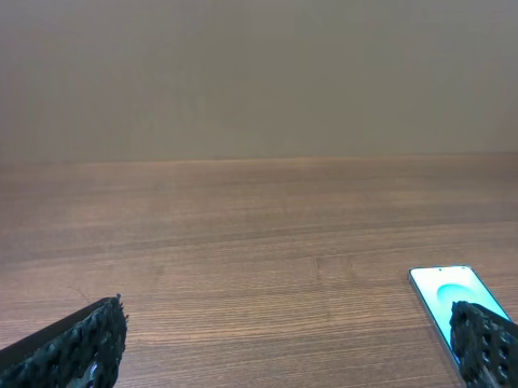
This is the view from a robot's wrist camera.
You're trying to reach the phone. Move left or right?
right

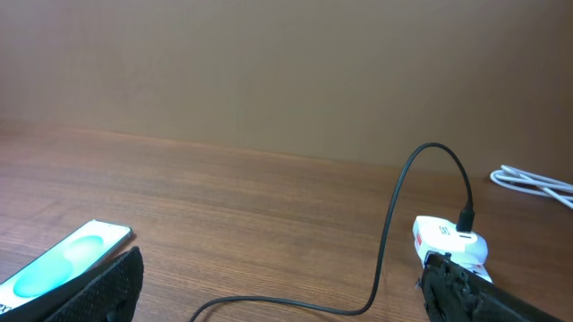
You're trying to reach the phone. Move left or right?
left

